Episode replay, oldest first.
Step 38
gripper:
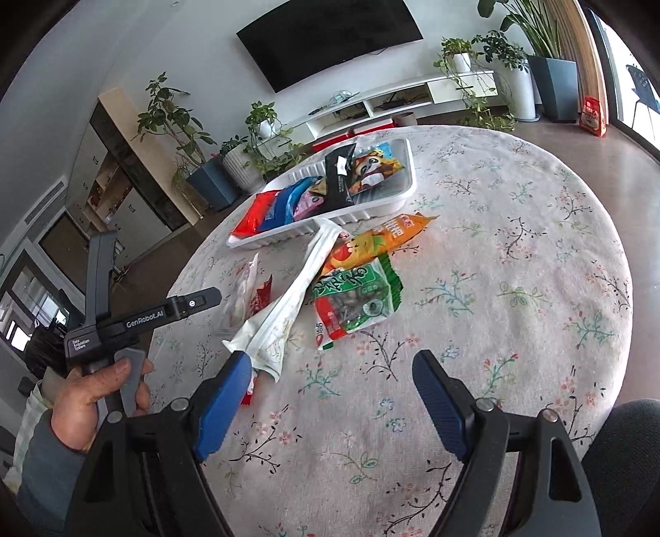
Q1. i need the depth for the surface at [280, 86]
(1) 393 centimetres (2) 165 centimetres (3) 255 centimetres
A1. (2)

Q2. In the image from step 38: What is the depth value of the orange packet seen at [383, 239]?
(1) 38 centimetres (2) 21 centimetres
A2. (2)

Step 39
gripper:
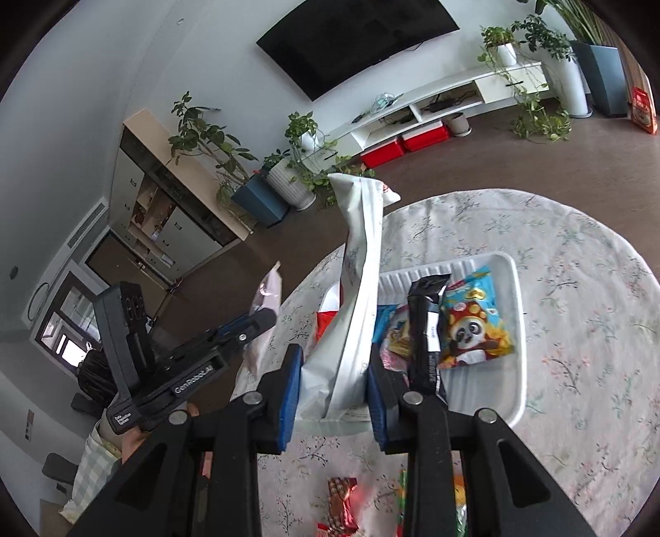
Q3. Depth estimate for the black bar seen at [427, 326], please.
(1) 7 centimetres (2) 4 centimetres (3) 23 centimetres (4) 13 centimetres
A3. (3)

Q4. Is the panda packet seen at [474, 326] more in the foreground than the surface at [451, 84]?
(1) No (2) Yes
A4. (2)

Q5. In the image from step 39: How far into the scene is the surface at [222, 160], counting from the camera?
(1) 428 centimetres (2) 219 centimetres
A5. (2)

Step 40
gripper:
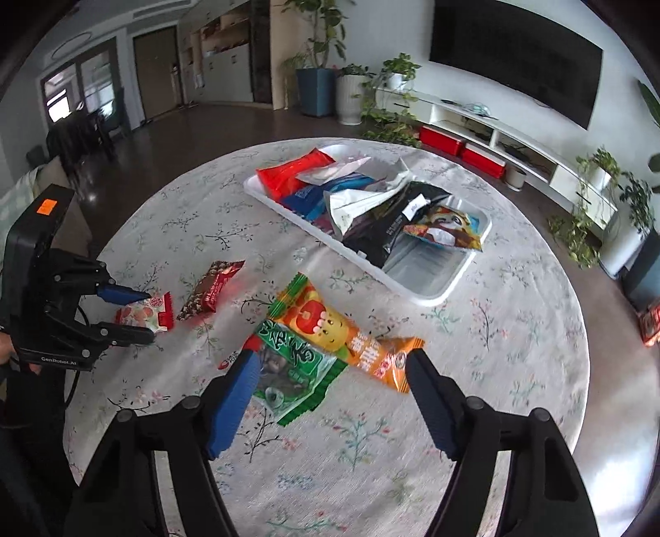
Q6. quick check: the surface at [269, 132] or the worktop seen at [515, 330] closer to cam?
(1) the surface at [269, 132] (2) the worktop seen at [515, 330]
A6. (2)

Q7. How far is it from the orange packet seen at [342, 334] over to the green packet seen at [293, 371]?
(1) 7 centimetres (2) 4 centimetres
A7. (2)

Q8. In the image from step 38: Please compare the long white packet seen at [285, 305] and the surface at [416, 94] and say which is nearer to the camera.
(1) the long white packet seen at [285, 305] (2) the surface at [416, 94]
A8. (1)

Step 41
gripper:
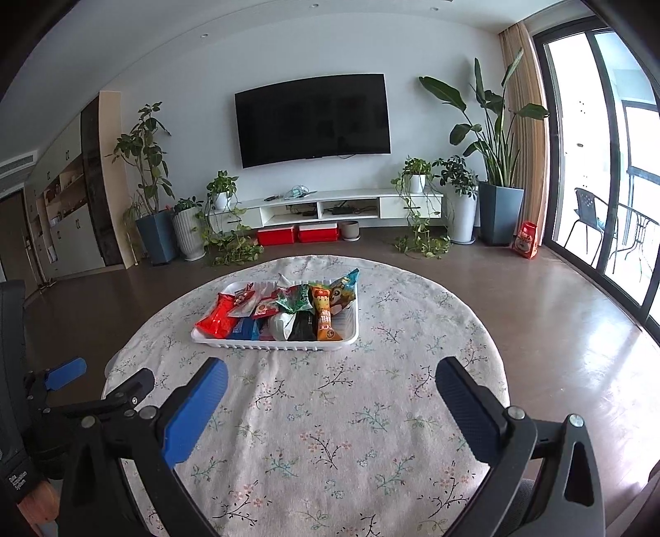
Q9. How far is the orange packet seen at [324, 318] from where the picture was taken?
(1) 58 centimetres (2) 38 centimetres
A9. (2)

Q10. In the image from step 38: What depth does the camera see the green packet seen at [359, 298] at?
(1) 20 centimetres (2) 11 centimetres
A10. (1)

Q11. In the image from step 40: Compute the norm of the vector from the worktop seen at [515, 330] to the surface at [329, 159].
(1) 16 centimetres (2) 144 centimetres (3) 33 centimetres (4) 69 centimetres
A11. (3)

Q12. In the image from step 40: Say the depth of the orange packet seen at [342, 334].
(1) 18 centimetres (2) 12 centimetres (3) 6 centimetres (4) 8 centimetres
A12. (1)

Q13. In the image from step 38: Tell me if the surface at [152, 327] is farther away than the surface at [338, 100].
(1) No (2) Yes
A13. (1)

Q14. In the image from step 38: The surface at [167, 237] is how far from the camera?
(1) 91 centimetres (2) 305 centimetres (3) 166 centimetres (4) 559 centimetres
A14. (2)

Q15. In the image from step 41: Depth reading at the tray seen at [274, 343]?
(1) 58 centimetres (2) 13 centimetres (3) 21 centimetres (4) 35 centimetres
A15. (4)

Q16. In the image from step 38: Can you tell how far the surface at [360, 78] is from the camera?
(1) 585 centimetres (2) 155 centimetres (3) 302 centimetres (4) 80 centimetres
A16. (2)

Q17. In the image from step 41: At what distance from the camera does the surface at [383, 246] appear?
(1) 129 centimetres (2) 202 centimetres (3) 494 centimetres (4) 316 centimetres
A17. (2)

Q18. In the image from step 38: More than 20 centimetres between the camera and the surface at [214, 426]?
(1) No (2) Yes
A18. (1)

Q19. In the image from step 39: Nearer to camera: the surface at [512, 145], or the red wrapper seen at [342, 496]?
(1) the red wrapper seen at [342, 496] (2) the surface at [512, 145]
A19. (1)

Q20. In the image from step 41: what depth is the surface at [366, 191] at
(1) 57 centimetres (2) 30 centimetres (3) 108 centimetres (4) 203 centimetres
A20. (4)

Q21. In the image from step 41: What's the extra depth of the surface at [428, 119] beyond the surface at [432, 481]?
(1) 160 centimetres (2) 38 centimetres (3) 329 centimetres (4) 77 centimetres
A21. (1)

